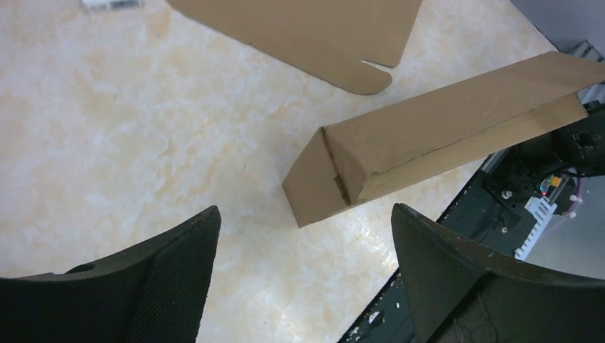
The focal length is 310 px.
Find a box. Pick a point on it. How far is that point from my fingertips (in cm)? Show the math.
Where the fingertips would meet: pixel (307, 211), depth ~ 14.9 cm
Box: pixel (372, 153), depth ~ 19.5 cm
Ahead = object depth - fingertip depth = 19.5 - 14.9 = 4.6 cm
Right of the fingertips ~ 4.1 cm
Down from the fingertips ~ -3.0 cm
Distance = sqrt(ahead**2 + right**2 + down**2) = sqrt(4.6**2 + 4.1**2 + (-3.0)**2) = 6.9 cm
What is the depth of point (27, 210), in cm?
32.2
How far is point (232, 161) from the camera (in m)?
0.385
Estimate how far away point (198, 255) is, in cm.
11.7
